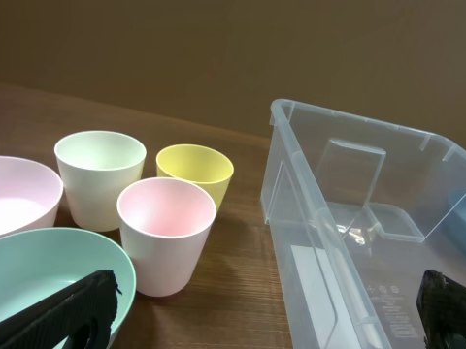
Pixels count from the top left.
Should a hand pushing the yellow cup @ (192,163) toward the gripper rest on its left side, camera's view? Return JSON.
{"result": "yes"}
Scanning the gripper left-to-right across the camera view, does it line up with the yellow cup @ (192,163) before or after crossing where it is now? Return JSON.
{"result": "before"}
